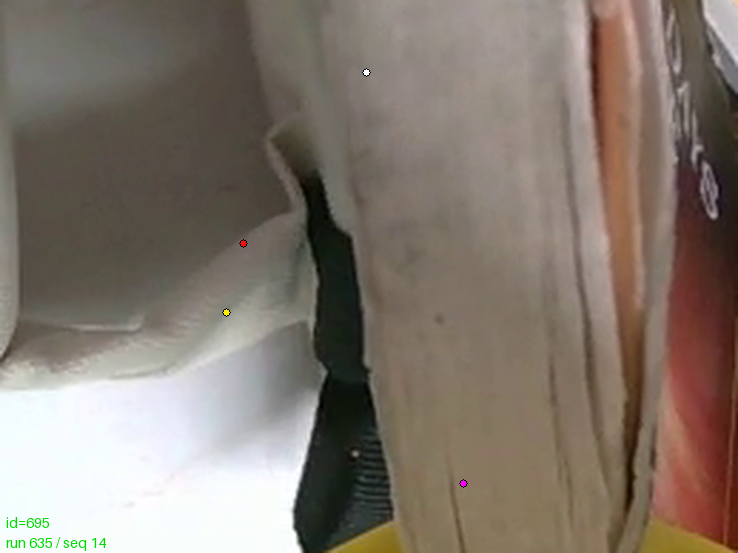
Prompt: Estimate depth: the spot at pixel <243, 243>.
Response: 9 inches.

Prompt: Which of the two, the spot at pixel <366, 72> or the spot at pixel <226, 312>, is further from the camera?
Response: The spot at pixel <226, 312>.

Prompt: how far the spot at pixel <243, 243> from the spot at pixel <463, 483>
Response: 6 inches.

